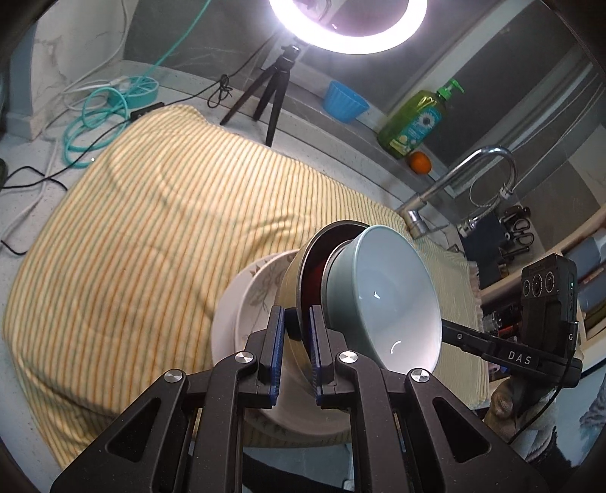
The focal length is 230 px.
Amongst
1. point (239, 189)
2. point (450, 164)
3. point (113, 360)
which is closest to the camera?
point (113, 360)

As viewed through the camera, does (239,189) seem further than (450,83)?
No

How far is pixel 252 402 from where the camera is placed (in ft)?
0.213

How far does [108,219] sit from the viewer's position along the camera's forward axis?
0.187 metres

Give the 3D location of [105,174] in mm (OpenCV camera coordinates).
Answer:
(-235, -94, 199)

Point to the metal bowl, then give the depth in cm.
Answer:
[293, 282], 12.4 cm

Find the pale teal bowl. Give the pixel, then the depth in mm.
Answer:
(382, 295), 145 mm

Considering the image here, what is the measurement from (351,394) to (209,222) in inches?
9.15

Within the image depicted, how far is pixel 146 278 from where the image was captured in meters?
0.188

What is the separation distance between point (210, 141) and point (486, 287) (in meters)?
0.799

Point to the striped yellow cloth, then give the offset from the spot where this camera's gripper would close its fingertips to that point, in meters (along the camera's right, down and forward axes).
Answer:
[151, 228], offset (-0.155, -0.060, 0.081)

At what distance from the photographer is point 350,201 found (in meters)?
0.421

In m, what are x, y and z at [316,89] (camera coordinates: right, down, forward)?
(0.045, -0.421, 0.498)

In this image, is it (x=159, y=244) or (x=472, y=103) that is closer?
(x=159, y=244)

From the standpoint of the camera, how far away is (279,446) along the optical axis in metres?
0.174

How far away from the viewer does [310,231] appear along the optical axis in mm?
319

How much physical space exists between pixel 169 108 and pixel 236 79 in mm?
175

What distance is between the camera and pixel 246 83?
40.2 centimetres

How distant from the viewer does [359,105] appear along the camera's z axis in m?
0.431

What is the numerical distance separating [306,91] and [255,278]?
1.723ft

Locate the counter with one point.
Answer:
(14, 200)
